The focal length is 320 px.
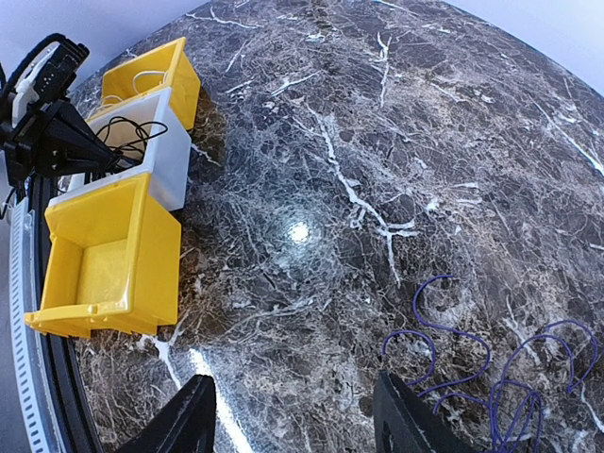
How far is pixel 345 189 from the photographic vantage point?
0.945ft

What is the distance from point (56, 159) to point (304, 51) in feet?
1.129

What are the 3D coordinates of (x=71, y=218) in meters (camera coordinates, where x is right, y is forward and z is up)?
(-0.226, 0.277, 0.009)

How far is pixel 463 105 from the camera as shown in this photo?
0.996 ft

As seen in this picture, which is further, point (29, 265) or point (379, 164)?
point (29, 265)

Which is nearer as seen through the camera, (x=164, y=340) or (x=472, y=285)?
(x=472, y=285)

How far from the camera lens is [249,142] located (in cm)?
34.5

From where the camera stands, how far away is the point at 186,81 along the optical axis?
372 millimetres

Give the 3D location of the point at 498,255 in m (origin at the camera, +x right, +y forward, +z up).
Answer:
(0.167, 0.226, -0.023)

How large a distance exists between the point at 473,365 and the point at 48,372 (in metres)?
0.418

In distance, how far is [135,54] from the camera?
57.3cm

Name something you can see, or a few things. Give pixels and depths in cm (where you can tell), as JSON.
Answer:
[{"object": "thin purple cable", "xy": [456, 382]}, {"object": "tabletop", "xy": [377, 142], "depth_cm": 30.5}, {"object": "yellow bin", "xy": [104, 255], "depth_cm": 31.7}]

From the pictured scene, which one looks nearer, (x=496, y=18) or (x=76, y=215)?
(x=76, y=215)

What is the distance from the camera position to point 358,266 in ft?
0.827

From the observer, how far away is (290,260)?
0.269 metres

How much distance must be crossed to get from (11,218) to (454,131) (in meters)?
0.675

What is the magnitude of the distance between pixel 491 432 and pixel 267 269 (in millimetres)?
221

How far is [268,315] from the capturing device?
251 mm
